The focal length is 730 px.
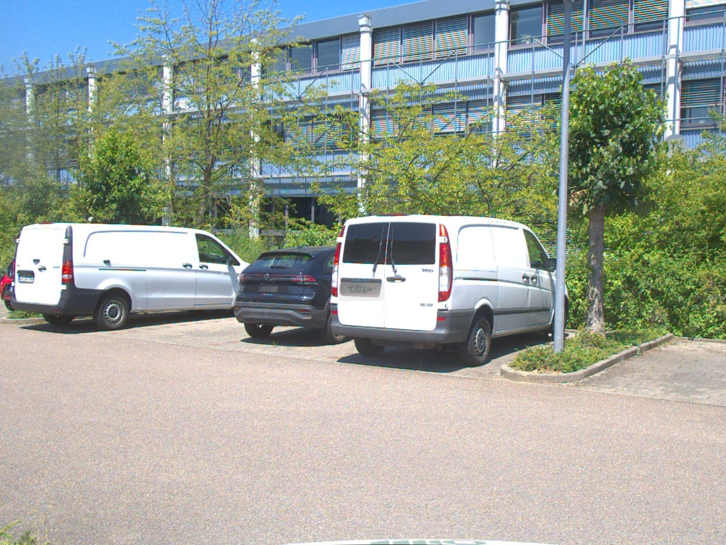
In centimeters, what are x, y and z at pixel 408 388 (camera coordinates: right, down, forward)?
(51, 124, 818)

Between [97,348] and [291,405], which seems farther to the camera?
[97,348]

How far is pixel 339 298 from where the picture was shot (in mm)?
9718

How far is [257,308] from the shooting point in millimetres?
11535

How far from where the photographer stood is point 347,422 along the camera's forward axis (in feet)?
21.9

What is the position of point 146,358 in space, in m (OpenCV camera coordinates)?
(-2.99, 1.14, 10.28)

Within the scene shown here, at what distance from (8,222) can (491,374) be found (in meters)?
28.2

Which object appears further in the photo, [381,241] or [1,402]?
[381,241]

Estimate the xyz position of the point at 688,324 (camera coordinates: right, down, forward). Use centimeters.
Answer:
(562, 85, 1248)

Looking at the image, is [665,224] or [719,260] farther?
[665,224]

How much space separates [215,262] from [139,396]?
796 centimetres

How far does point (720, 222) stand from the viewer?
12.7 meters

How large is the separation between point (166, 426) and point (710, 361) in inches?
282

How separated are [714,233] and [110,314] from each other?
36.1 ft

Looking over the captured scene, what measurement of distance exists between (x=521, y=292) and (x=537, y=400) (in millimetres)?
3335

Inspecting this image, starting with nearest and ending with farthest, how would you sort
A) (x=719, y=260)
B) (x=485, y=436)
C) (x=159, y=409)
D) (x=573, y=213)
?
(x=485, y=436)
(x=159, y=409)
(x=573, y=213)
(x=719, y=260)

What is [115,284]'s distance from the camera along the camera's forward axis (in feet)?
44.6

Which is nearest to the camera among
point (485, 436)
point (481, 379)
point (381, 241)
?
point (485, 436)

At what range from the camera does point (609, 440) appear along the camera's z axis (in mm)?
5872

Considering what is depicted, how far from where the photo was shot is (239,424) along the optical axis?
6636 mm

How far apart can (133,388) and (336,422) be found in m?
2.81

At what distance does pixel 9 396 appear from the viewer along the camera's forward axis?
7.96 metres

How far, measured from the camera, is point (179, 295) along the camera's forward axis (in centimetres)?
1479
